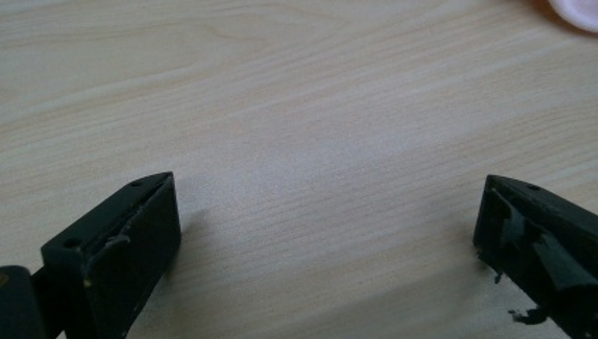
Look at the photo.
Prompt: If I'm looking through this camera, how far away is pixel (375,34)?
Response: 139 millimetres

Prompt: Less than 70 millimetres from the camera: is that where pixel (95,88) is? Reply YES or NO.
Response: NO

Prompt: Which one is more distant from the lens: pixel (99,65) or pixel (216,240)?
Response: pixel (99,65)

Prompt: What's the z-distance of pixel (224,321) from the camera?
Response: 90 millimetres

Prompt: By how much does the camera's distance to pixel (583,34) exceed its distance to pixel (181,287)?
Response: 43 millimetres

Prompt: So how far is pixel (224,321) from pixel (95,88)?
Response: 109 millimetres

